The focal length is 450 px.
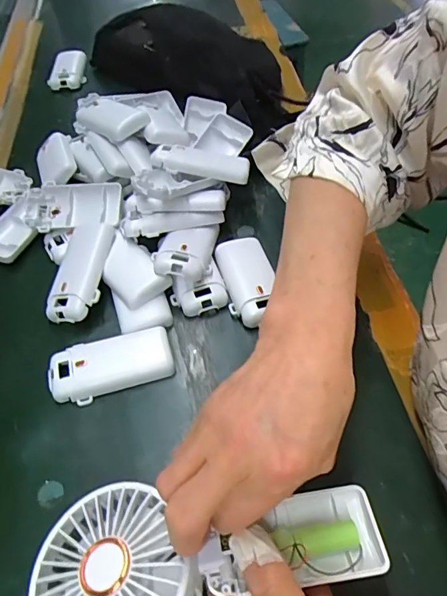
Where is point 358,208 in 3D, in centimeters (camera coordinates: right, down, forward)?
(8.3, -5.5, 27.8)

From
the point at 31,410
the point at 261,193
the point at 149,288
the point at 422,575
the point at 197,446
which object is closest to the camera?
the point at 197,446

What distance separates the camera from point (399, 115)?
0.919 ft

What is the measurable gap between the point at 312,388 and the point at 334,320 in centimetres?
4.1

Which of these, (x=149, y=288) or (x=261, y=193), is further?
(x=261, y=193)

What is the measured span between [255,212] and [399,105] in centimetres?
20.2

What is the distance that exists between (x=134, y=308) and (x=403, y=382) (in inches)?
8.59

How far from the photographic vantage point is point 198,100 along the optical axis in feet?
1.702

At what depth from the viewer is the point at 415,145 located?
281 mm

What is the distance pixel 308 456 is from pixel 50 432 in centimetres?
20.6

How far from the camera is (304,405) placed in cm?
21.0

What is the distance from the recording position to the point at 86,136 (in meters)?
0.487

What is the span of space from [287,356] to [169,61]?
481mm

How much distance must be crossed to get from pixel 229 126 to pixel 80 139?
16.5 cm

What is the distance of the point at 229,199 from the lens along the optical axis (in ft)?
1.527

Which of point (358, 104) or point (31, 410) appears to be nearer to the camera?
point (358, 104)

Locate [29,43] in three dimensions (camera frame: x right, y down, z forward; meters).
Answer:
(-0.337, -0.442, 0.786)

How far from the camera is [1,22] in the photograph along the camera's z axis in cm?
82.2

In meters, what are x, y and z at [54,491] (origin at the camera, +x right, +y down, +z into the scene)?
(-0.112, 0.128, 0.300)

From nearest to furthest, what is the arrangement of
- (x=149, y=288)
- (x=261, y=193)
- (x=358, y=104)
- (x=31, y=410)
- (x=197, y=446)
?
1. (x=197, y=446)
2. (x=358, y=104)
3. (x=31, y=410)
4. (x=149, y=288)
5. (x=261, y=193)

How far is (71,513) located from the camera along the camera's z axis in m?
0.257

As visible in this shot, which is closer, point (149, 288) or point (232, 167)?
point (149, 288)

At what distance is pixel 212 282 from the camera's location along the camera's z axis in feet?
1.271
